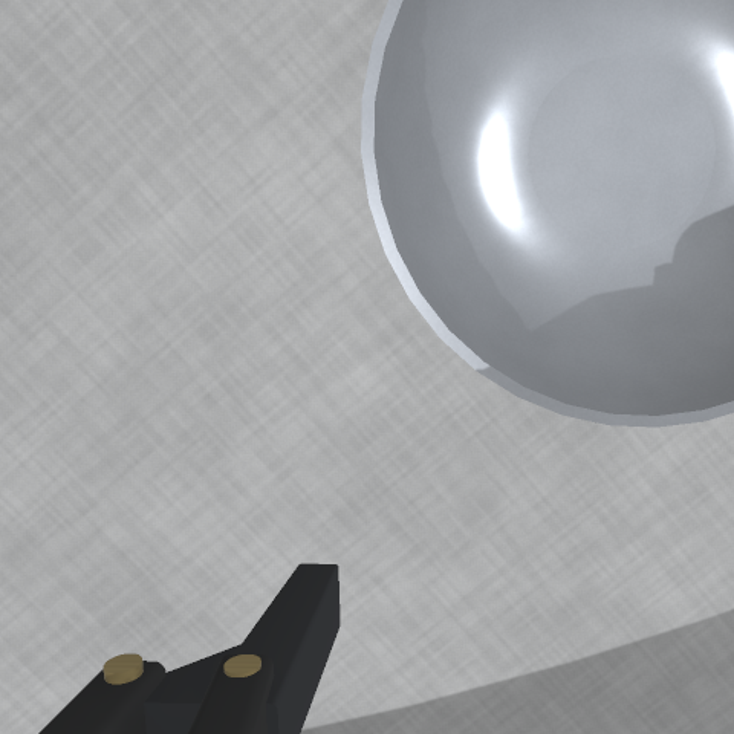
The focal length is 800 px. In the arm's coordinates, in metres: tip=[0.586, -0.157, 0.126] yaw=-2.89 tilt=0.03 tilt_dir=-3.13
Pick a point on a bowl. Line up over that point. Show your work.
Bowl: pixel (653, 188)
Where the gripper would land: (513, 421)
Gap right in the picture ≈ 0.040 m
Gap up in the picture ≈ 0.071 m
Picture right, in the arm's axes = (cos(yaw), sin(yaw)) = (cos(-2.89), sin(-2.89)) = (-0.969, -0.249)
Picture up, in the arm's axes = (-sin(yaw), cos(yaw)) = (0.249, -0.969)
Move = gap right × picture right + gap up × picture up = 0.040 × (-0.969, -0.249) + 0.071 × (0.249, -0.969) = (-0.021, -0.079) m
Target = tip + move = (0.586, -0.157) + (-0.021, -0.079) = (0.565, -0.236) m
Length of the move = √((-0.021)² + (-0.079)²) = 0.082 m
Lined up already (within 0.02 m)? 0.082 ≥ 0.02, so no
